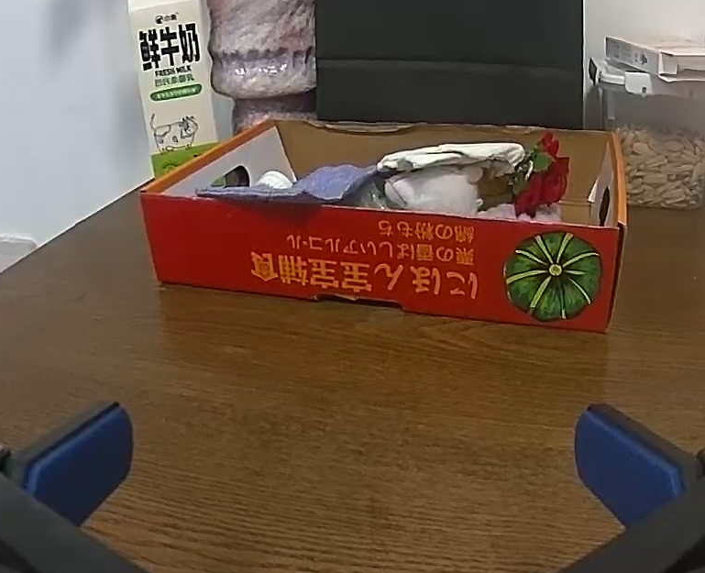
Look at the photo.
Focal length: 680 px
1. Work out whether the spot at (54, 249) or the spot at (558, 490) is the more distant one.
spot at (54, 249)
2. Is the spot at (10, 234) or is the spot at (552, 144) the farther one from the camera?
spot at (10, 234)
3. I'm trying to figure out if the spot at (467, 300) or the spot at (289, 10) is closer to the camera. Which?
spot at (467, 300)
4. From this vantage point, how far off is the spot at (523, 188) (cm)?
44.0
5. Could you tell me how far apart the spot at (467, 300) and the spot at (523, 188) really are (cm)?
9.1
